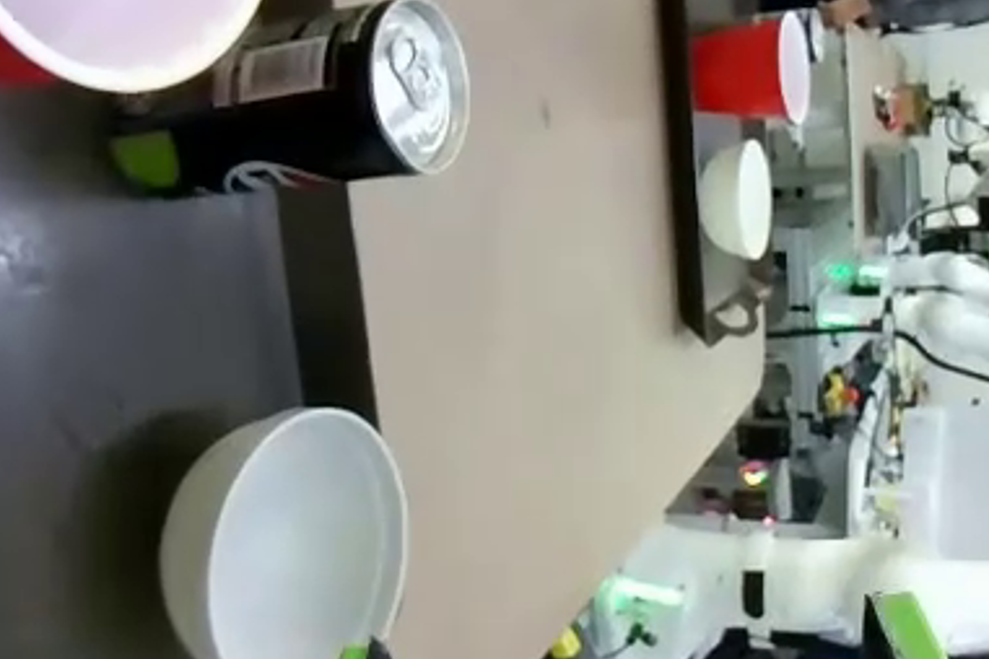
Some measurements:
(1) If the robot shifts sideways to the camera's left, does it go toward or away from the cup at (x=754, y=73)?
Solution: Away from.
(2) A hand reaching in from which edge of the photo is less likely to knock the white bowl at (x=735, y=185), right or left?
Solution: Left.
(3) Which direction, left or right, would you tug the white bowl at (x=735, y=185) to get it farther from the middle of the image?
Solution: Right.
(4) If this photo were flipped top-to-bottom, on which side would the cup at (x=754, y=73) appear, left or right?
Solution: Right.
